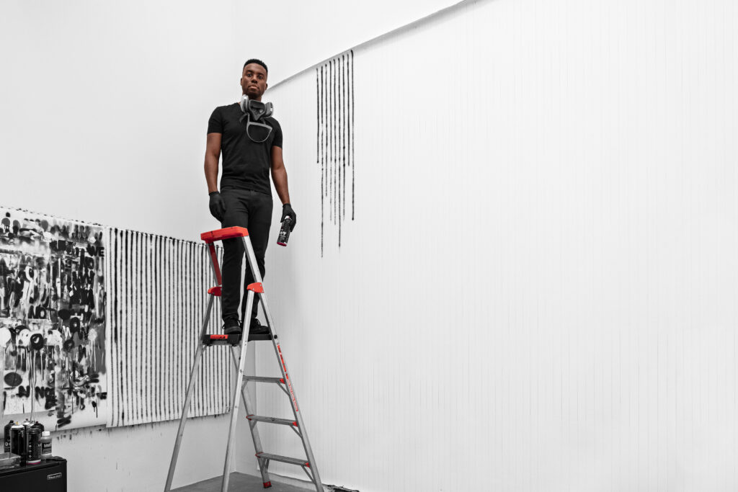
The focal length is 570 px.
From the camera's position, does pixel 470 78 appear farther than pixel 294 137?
No

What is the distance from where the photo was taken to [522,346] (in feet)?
7.48

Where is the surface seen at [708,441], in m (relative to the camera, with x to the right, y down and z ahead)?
(1.11, 0.64, 1.87)

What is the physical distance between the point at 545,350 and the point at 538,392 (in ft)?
0.56

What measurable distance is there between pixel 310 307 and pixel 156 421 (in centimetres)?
98

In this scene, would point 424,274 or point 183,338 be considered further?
point 183,338

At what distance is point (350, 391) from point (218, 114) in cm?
155

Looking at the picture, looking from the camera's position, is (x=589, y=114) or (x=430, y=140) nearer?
(x=589, y=114)

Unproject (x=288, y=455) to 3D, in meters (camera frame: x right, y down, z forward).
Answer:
(-0.44, 1.14, 3.10)

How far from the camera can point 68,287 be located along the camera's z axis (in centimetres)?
261

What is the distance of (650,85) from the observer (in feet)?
6.72

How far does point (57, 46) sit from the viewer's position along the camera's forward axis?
2.68 m

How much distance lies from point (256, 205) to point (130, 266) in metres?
0.71

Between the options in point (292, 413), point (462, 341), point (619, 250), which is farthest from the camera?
point (292, 413)

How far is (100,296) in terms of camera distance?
2.73m

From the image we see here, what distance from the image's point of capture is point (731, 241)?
73.4 inches

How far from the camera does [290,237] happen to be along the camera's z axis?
10.6 ft

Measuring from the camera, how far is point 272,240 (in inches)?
130

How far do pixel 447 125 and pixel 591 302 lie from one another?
3.27 ft

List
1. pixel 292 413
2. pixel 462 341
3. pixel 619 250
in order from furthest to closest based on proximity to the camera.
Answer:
1. pixel 292 413
2. pixel 462 341
3. pixel 619 250

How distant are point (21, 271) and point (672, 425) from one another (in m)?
2.62

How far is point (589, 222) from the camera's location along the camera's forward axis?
2.15 meters

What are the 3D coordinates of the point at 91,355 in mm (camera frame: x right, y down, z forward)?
(-1298, 513, 2674)
